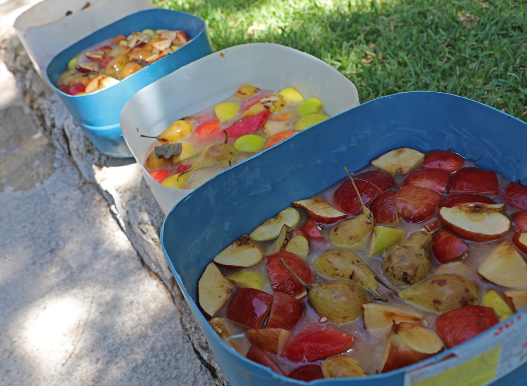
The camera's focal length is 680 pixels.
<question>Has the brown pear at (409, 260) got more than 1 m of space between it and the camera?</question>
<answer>no</answer>
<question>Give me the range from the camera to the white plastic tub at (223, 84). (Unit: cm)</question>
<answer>around 102.4 cm</answer>
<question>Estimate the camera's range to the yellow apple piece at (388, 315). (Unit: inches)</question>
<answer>around 23.1 in</answer>
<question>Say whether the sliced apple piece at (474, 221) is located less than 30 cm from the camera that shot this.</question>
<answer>no</answer>
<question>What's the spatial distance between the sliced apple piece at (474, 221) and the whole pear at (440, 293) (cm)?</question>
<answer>around 8.9 cm</answer>
